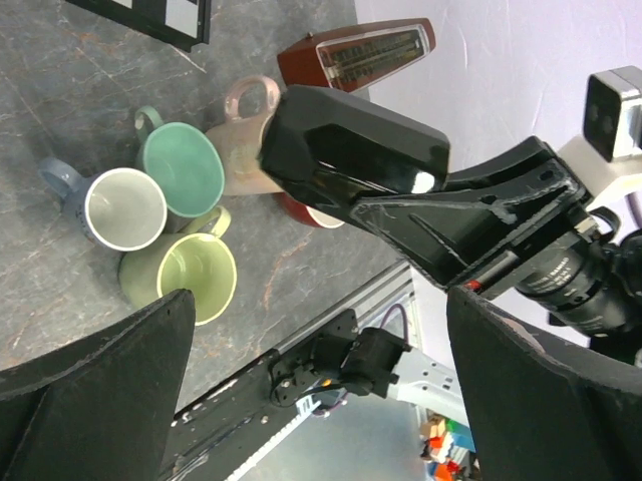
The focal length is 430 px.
the checkered board at (172,20) lateral position vs fingertips (cm; use signs: + is right) = -15.2
forward end effector travel left to the checkered board at (172,20) (cm) = 37.4
